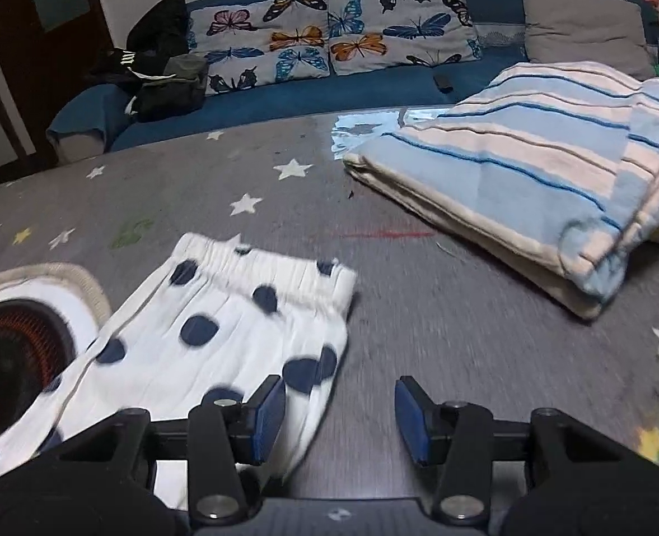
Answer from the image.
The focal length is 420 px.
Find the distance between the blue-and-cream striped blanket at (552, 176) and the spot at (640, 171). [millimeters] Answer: 52
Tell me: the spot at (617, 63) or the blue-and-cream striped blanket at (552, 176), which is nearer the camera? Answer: blue-and-cream striped blanket at (552, 176)
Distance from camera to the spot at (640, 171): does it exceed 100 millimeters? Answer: yes
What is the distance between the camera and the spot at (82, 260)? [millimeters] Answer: 288
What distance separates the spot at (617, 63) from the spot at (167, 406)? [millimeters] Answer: 1907
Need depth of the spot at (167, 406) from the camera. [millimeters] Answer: 180
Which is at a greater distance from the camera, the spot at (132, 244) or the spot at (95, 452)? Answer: spot at (132, 244)
